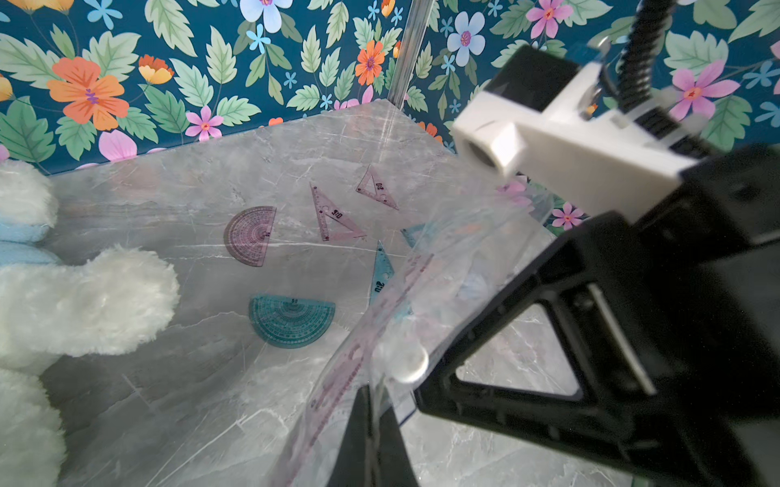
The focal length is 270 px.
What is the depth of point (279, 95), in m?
0.524
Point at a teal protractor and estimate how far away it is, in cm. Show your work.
Position in the image: (291, 322)
Endpoints: (250, 318), (328, 327)
Span in the image = sqrt((328 - 250)**2 + (327 - 318)**2) = 79 px
Physical span ~ 8.8 cm
Depth = focal length * physical span / span in the image = 270 * 8.8 / 79 = 30.1 cm
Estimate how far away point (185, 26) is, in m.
0.372
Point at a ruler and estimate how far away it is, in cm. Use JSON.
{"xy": [323, 205], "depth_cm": 43.9}
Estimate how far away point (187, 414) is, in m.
0.248
